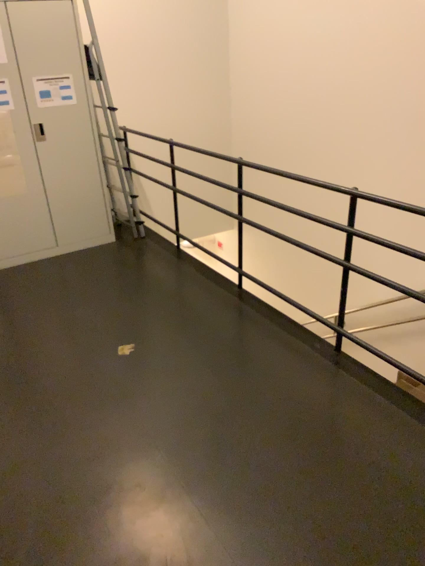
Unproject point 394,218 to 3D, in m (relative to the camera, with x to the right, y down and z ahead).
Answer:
(1.38, -0.44, 3.58)

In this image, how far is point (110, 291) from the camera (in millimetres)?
3332

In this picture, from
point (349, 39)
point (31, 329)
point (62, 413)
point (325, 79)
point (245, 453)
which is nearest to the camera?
point (245, 453)

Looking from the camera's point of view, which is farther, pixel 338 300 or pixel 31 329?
pixel 31 329

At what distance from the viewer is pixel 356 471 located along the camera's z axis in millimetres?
1824

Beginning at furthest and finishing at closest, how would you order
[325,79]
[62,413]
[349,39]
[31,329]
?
1. [325,79]
2. [349,39]
3. [31,329]
4. [62,413]

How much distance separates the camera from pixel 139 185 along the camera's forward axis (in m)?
4.66

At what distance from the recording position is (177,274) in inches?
140

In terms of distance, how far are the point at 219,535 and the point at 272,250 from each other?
3.32 m

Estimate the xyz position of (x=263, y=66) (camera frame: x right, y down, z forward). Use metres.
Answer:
(0.47, -1.91, 4.30)

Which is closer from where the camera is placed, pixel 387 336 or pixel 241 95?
pixel 387 336

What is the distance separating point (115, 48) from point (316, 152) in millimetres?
1976

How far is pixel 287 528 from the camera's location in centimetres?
162

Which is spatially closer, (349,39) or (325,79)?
(349,39)

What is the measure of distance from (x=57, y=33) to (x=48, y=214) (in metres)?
1.34

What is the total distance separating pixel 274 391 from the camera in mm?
2275

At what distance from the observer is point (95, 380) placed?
2418mm

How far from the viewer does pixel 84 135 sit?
12.3 feet

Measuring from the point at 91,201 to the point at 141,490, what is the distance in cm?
275

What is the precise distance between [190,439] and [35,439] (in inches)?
26.6

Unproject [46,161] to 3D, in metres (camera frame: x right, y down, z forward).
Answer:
(-1.28, -0.90, 3.68)

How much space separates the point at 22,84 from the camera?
134 inches

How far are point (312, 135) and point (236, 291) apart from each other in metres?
1.71
